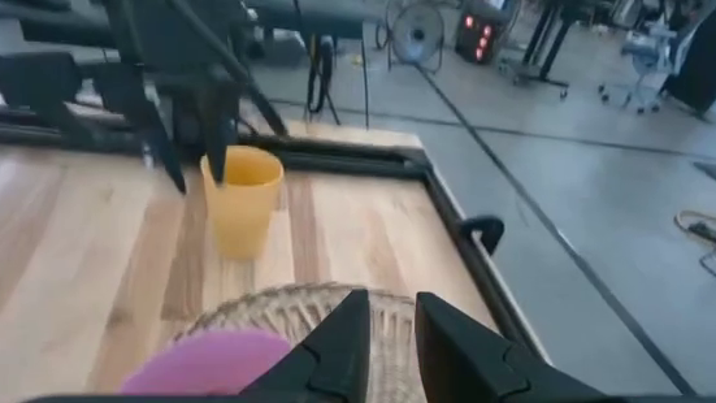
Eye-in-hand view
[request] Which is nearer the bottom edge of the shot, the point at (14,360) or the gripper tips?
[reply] the point at (14,360)
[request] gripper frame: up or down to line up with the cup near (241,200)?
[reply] down
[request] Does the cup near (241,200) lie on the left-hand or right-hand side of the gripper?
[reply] left
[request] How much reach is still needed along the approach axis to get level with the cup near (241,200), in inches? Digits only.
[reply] 12.1
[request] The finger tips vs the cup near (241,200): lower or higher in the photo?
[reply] lower
